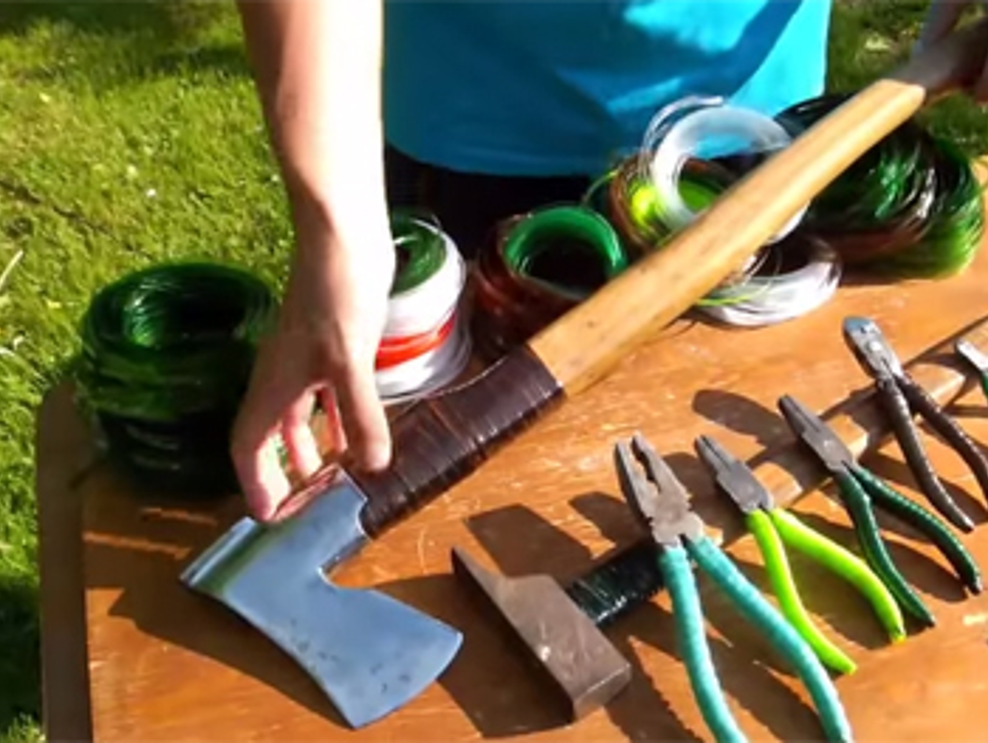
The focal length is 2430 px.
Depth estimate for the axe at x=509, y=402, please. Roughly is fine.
1.3 m.

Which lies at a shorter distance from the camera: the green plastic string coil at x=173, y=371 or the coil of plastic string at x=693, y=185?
The green plastic string coil.

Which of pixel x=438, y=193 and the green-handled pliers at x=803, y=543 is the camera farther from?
Pixel x=438, y=193.

